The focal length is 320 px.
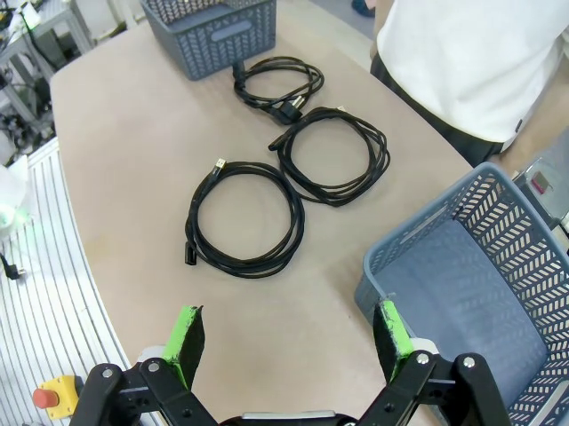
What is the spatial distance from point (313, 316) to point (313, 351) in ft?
0.147

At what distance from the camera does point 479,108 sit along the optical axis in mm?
451

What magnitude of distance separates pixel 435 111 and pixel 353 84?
160 mm

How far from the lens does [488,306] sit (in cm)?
37.5

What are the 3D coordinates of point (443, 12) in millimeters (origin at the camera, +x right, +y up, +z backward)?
(240, 314, -375)

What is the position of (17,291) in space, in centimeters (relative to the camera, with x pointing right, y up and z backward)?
(-61.5, -16.5, -54.2)

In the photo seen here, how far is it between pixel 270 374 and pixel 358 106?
0.453 meters

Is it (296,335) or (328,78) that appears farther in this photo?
(328,78)

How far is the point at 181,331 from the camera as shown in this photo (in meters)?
0.113

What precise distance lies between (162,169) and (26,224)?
471 millimetres

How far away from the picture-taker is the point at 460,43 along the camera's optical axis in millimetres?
390

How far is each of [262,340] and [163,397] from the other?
315mm

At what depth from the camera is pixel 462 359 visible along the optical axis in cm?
8.6

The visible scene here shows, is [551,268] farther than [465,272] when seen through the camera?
No

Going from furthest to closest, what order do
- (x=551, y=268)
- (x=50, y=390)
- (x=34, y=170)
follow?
1. (x=34, y=170)
2. (x=50, y=390)
3. (x=551, y=268)

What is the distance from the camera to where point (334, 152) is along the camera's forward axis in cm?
49.3

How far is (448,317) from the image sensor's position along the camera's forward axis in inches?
14.74

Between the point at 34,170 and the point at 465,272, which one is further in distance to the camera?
the point at 34,170

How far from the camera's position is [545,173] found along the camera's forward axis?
1007 millimetres

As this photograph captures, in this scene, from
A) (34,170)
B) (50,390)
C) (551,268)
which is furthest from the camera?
(34,170)

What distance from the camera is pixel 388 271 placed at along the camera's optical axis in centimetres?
40.6

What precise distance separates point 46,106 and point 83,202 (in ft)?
6.437

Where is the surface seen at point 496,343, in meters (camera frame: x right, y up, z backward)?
(0.289, -0.169, -0.351)
